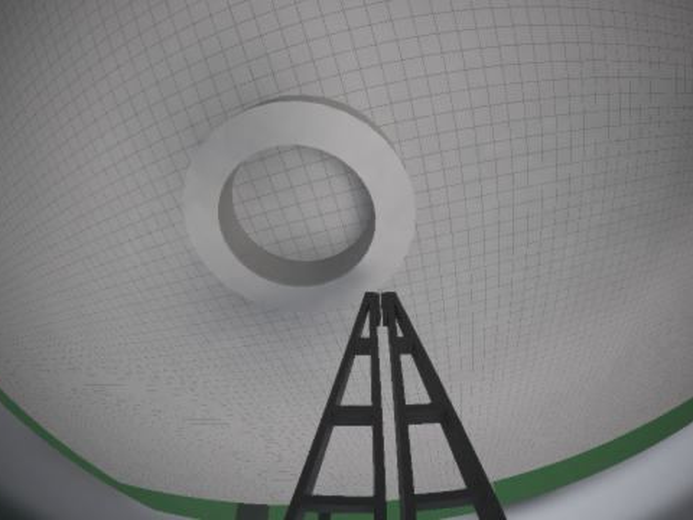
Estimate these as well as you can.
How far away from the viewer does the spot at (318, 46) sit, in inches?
Close to 5.2 in.
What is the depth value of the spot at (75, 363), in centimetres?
The camera is 27.7 cm from the spot at (75, 363).
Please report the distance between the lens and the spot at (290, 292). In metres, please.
0.180 m or so.
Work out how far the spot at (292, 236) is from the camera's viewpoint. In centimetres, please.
18.8 cm, roughly.
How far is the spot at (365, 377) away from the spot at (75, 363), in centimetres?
Roughly 31.7 cm.
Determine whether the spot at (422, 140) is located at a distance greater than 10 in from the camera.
nope
